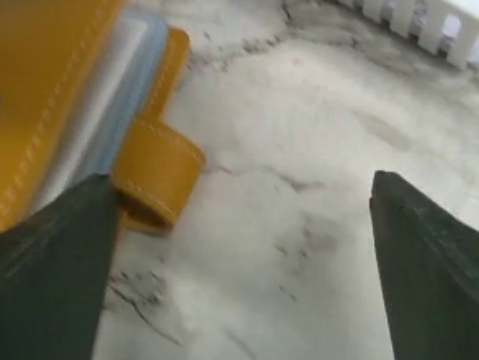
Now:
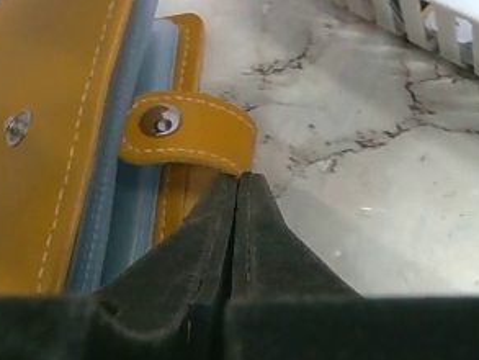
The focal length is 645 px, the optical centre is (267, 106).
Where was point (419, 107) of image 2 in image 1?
[292, 23]
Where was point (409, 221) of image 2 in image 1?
[285, 108]
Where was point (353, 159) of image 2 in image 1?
[241, 61]
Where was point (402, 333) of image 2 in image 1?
on the gripper
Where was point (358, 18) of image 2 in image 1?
out of view
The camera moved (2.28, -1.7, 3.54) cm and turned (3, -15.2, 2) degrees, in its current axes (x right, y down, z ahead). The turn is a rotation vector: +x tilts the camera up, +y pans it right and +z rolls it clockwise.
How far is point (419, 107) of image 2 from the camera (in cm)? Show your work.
Match in image 1: (292, 23)
Lens distortion: small
With the camera's turn undone = (292, 23) rotated by (-3, 15.2, -2) degrees = (466, 50)
Disparity in y = 50 − 107 = -57 px
Pixels from centre = 50 − 106 = -56 px
Depth = (focal length × move down − pixels from centre × move ahead) ÷ disparity = (645 × (-1.7) − (-56) × 3.54) ÷ (-57) = (-1096.5 − (-198.24)) ÷ (-57) = -898.26 ÷ (-57) = 15.8 cm
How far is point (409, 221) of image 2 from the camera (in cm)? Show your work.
Match in image 1: (285, 108)
Lens distortion: small
With the camera's turn undone = (285, 108) rotated by (-3, 15.2, -2) degrees = (463, 139)
Disparity in y = 139 − 221 = -82 px
Pixels from centre = 139 − 106 = 33 px
Depth = (focal length × move down − pixels from centre × move ahead) ÷ disparity = (645 × (-1.7) − 33 × 3.54) ÷ (-82) = (-1096.5 − 116.82) ÷ (-82) = -1213.32 ÷ (-82) = 14.8 cm
